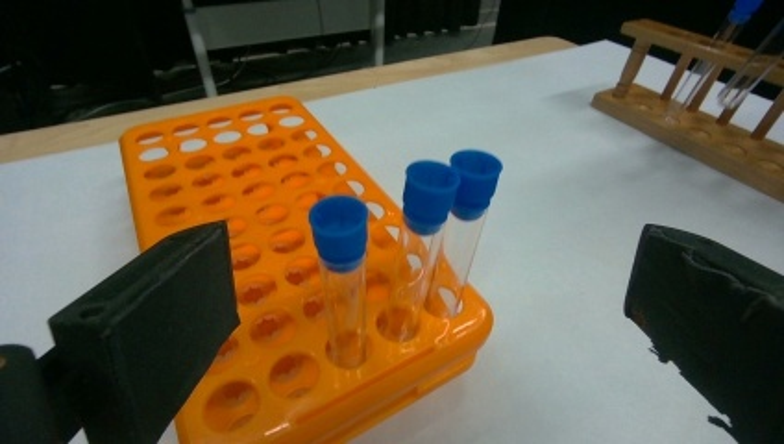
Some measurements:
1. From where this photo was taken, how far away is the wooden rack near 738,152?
about 34.7 cm
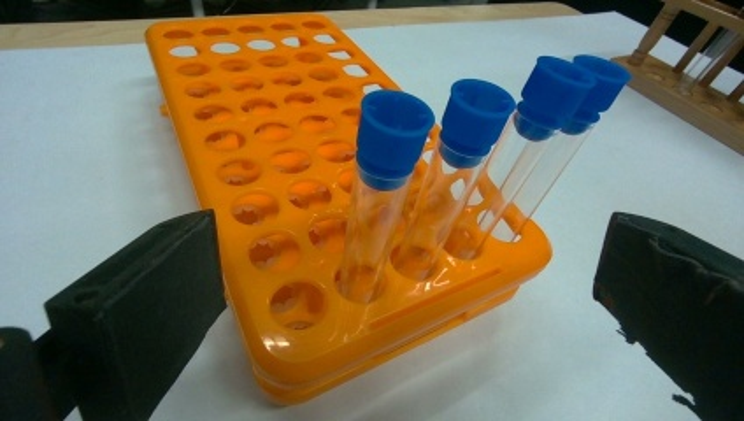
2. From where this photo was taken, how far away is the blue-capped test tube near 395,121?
about 8.5 cm
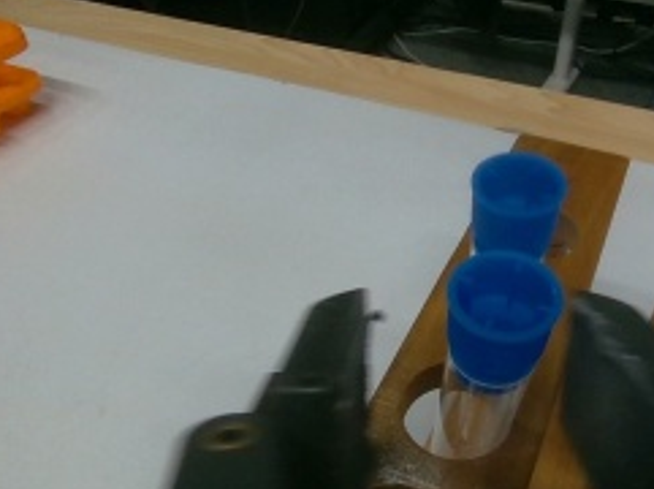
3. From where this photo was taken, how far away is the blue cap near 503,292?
about 7.6 cm
